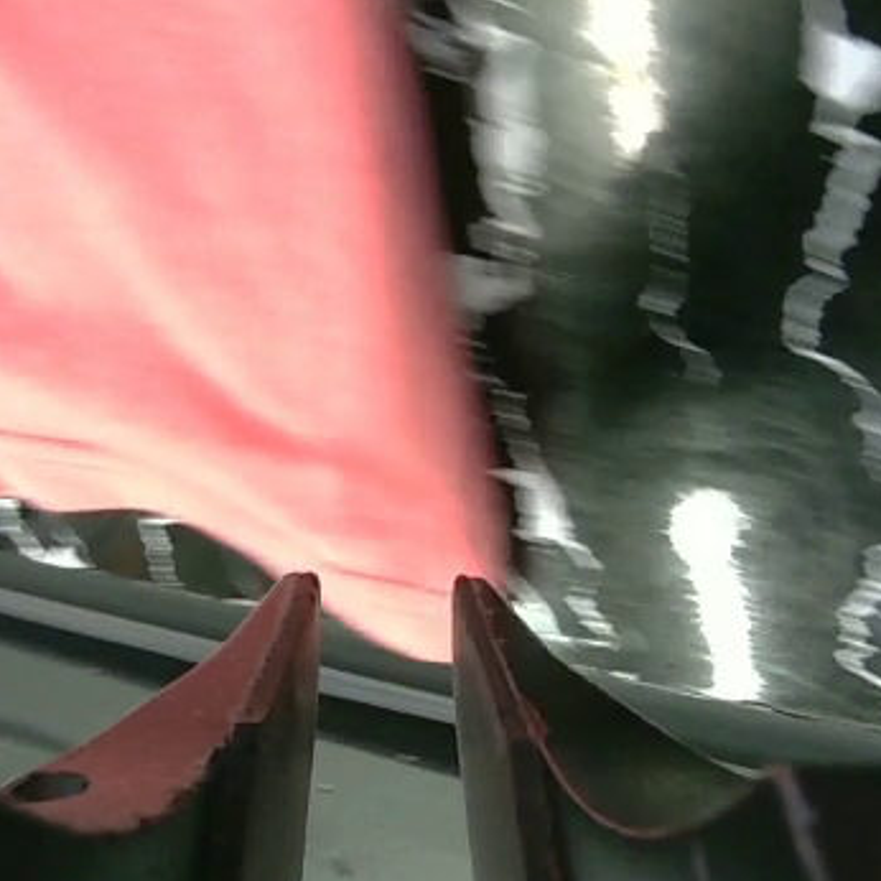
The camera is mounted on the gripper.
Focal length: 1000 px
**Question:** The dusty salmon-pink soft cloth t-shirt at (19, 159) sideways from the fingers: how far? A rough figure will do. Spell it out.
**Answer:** Six centimetres left.

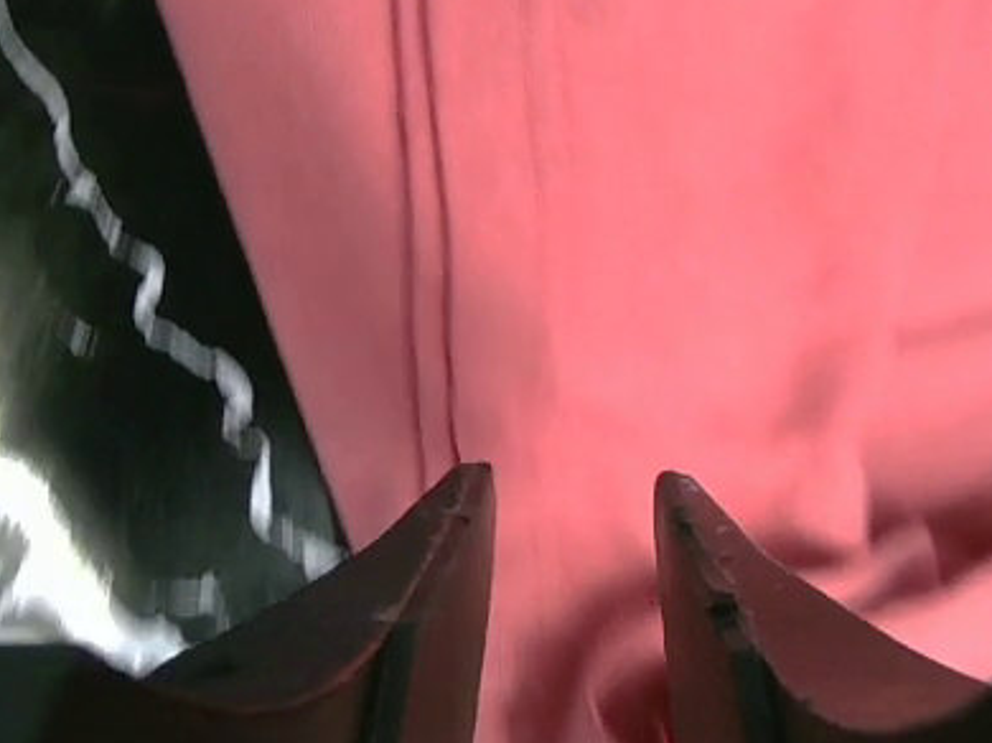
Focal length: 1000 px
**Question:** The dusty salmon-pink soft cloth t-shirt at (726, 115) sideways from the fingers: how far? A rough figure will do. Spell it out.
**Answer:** Three centimetres right.

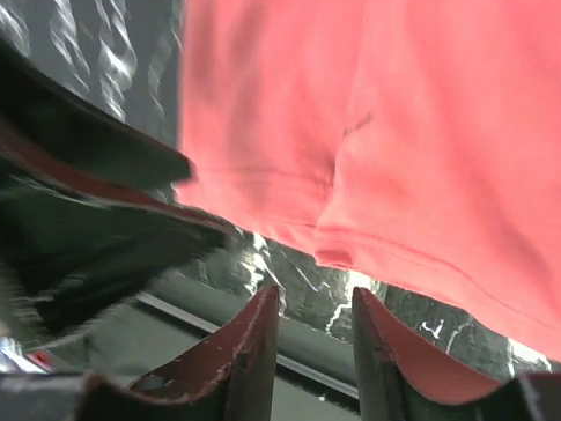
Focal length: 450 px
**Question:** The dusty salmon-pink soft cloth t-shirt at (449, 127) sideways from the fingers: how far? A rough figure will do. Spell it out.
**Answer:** Six centimetres right.

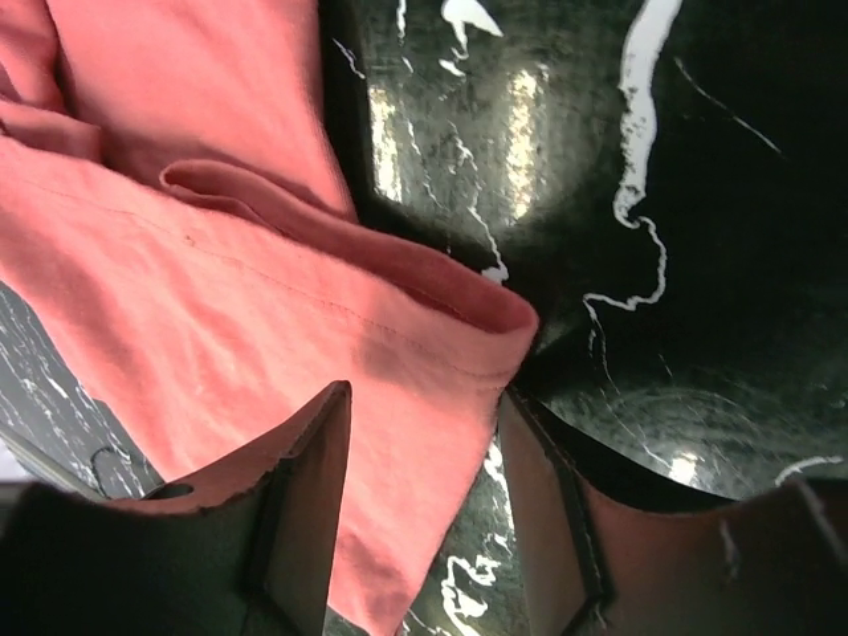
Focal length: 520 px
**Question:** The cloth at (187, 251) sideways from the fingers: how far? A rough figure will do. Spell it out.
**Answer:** Eight centimetres left.

